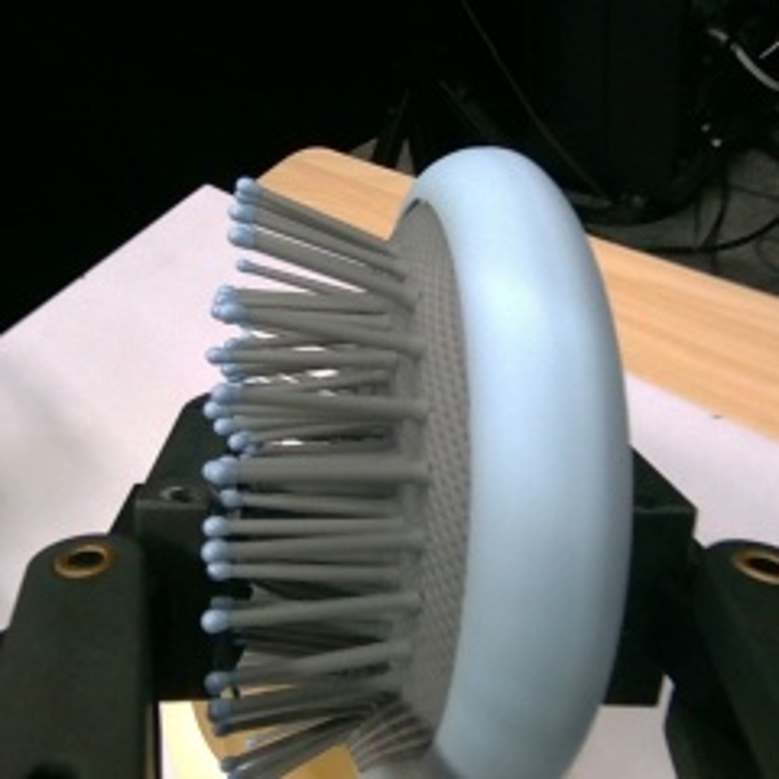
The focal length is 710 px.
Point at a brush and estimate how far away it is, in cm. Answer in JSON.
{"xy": [420, 527], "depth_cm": 7.6}
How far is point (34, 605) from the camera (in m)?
0.07
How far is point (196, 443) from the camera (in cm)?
9.5
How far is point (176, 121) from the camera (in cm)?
110.3
